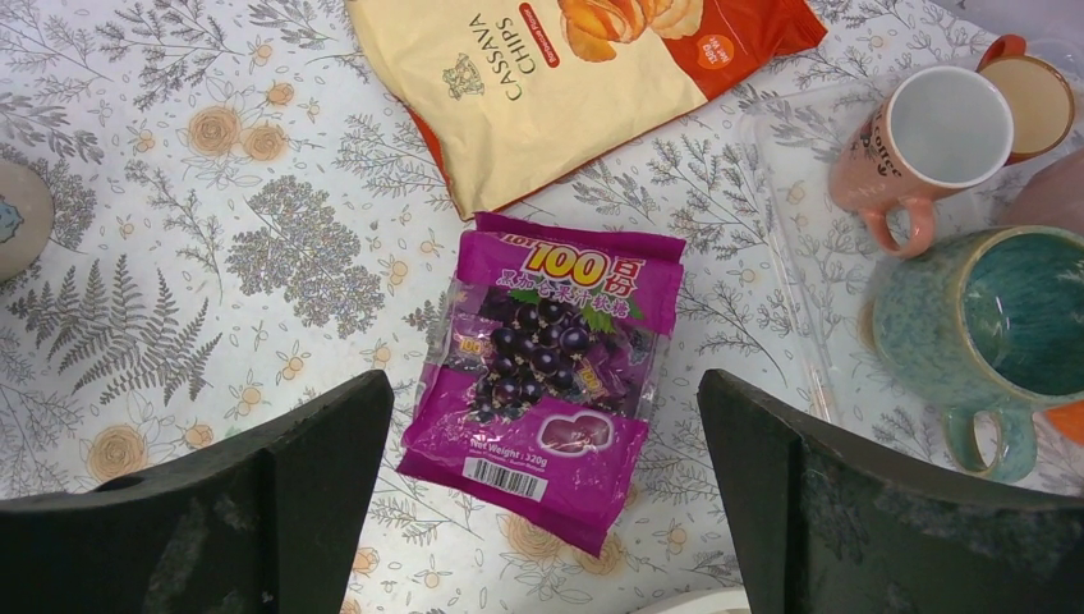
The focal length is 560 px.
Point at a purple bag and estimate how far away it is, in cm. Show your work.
Pixel: (524, 435)
Endpoints: (503, 507), (584, 231)
Size in the image = sqrt((584 - 503)**2 + (507 - 231)**2) = 288 px
Real size ~ 16.6 cm
Distance from the camera = focal length * real size / size in the image = 560 * 16.6 / 288 = 32.3 cm
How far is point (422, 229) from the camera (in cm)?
38.8
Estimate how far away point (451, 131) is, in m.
0.390
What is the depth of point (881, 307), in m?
0.338
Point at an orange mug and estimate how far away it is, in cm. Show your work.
Pixel: (1033, 86)
Endpoints: (1010, 34), (1047, 150)
Size in the image = sqrt((1047 - 1010)**2 + (150 - 34)**2) = 122 px
Real size ~ 7.7 cm
Distance from the camera = focal length * real size / size in the image = 560 * 7.7 / 122 = 35.3 cm
